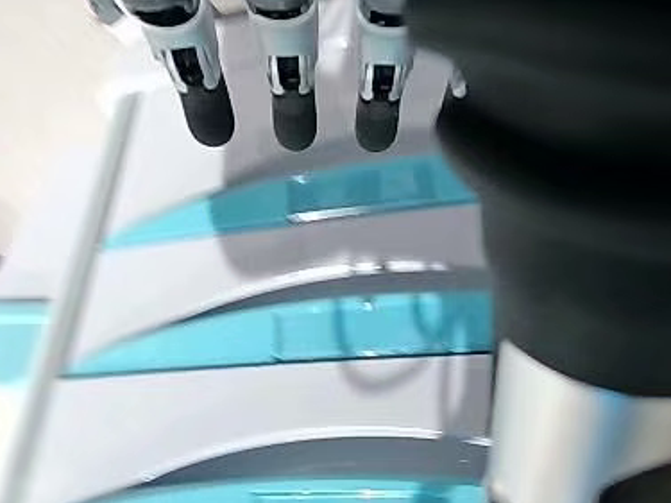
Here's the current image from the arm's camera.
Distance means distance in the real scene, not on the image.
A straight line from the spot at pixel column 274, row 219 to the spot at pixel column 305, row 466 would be 0.180m long.
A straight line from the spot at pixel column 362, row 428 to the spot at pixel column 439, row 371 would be 0.052m long.
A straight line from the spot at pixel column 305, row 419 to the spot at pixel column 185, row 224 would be 0.198m long.
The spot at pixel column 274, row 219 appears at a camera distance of 0.397m.
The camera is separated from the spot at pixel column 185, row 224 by 0.427m.
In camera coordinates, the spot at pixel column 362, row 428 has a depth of 0.288m.
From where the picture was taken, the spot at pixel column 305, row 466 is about 0.285m away.
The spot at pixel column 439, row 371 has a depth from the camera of 0.293m.
